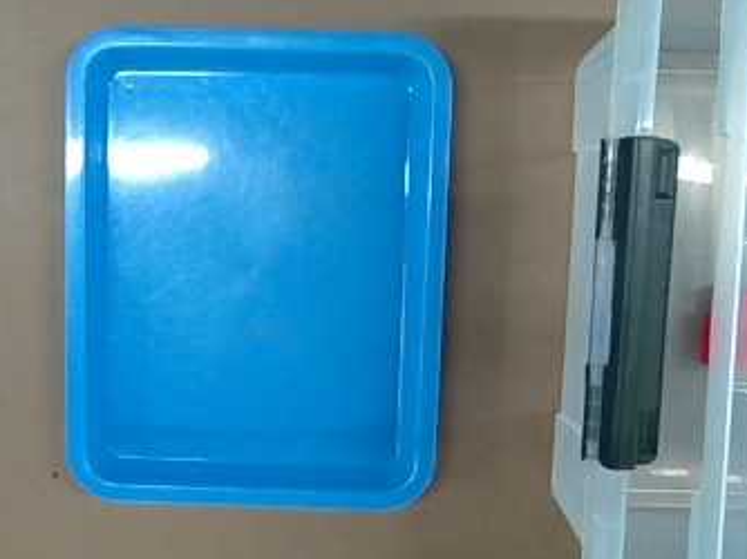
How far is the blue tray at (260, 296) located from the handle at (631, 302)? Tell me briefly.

My estimate is 268 mm.

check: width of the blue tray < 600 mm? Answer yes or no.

yes

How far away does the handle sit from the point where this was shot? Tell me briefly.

Estimated at 460 mm.

